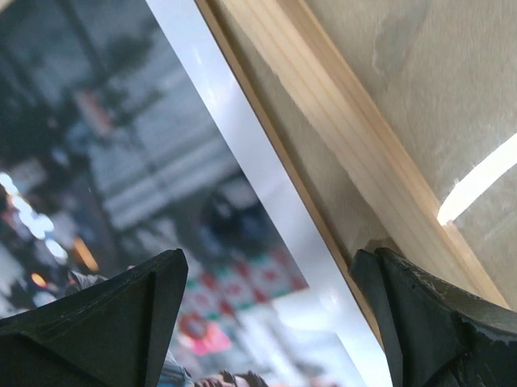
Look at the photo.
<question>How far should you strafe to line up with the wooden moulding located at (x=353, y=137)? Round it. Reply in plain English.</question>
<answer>Measured left/right from the fingertips, the wooden moulding located at (x=353, y=137) sits 3 cm to the right.</answer>
